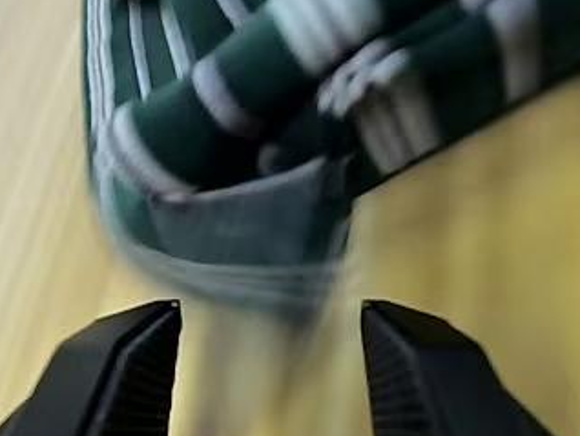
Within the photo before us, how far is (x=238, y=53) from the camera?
11.1 cm

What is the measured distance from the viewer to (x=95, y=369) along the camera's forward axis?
0.07 meters

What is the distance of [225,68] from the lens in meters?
0.11

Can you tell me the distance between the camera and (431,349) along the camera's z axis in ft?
0.23

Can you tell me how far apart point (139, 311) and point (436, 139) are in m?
0.07

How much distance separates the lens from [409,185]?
120mm

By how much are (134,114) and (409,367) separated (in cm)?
8.2

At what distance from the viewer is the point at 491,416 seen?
0.203ft

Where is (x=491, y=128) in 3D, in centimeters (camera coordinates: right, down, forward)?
(4.1, -1.8, 11.8)

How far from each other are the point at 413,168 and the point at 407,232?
0.01 meters

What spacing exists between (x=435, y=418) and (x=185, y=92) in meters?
0.08

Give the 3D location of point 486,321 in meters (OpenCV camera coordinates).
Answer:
(0.035, 0.019, 0.101)

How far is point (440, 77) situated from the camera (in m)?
0.11

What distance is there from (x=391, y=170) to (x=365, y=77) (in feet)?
0.07

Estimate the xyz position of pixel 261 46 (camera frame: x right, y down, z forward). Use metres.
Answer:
(-0.006, -0.033, 0.110)

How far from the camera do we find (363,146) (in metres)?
0.12

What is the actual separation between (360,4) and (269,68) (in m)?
0.02

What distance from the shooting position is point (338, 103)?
10.9 cm
